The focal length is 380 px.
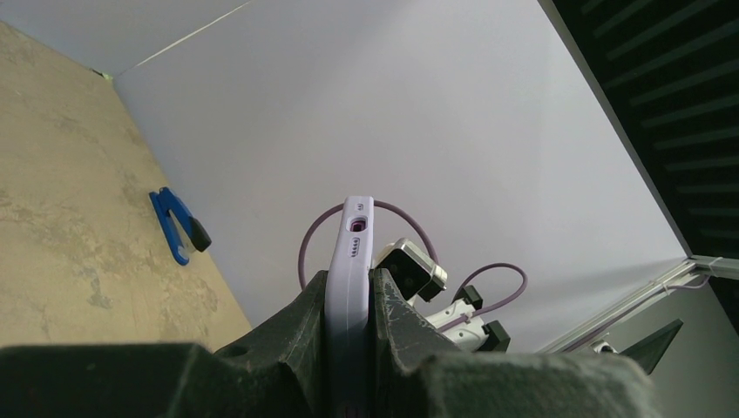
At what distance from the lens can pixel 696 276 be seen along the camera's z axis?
82.9cm

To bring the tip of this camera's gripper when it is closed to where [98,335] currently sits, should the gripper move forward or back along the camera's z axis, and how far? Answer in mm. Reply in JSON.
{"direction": "forward", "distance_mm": 262}

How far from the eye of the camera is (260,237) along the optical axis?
2.724 feet

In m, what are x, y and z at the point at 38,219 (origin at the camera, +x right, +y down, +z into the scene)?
(-0.380, 0.008, 0.419)

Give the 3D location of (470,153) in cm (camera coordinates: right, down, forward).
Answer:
(21.3, -13.2, 84.0)

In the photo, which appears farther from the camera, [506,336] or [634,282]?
[634,282]

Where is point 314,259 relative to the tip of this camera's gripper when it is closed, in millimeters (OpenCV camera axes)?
(-127, 78, 683)

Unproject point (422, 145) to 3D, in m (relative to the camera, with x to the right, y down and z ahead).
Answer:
(0.105, -0.149, 0.839)

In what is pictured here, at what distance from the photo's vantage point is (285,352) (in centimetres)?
7.0

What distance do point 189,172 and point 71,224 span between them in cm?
38.3

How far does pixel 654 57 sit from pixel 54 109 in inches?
105.75

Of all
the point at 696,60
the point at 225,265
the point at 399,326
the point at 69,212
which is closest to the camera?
the point at 399,326

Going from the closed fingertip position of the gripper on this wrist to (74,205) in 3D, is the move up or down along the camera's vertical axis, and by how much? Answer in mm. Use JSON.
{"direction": "up", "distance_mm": 35}

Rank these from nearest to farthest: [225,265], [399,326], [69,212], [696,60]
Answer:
1. [399,326]
2. [69,212]
3. [225,265]
4. [696,60]

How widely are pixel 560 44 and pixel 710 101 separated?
70.23 inches

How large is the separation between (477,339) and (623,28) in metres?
2.47

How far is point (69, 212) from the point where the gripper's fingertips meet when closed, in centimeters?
49.8

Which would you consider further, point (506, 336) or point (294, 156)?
point (294, 156)

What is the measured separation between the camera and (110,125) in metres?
0.68

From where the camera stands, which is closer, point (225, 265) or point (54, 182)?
point (54, 182)

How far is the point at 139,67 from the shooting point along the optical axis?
2.741 ft

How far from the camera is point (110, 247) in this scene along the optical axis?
0.51 metres

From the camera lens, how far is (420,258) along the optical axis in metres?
0.32

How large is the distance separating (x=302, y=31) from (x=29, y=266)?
0.68 metres

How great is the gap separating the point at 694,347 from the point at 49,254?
3429 mm

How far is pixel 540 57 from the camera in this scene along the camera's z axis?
84.3 centimetres

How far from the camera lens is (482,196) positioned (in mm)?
840
